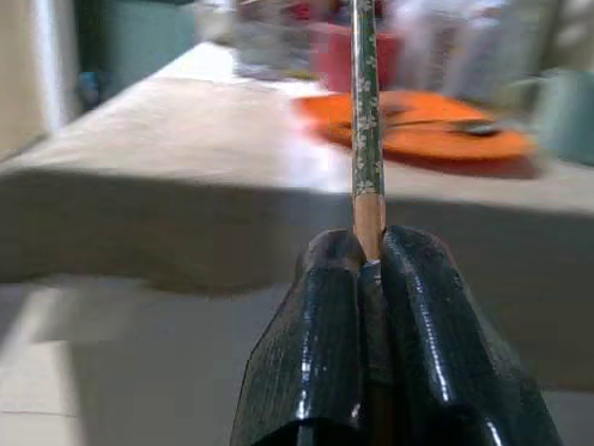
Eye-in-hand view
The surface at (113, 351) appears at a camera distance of 41.3 centimeters.
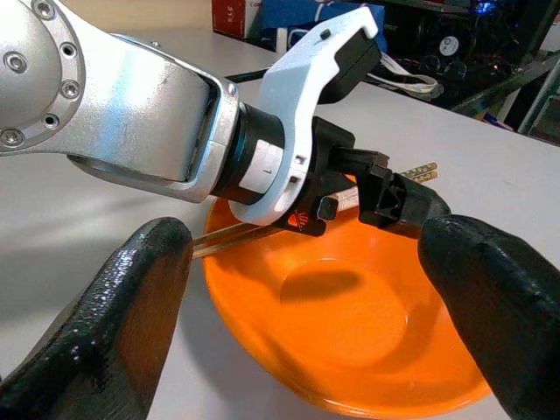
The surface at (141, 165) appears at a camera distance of 13.2 centimeters.
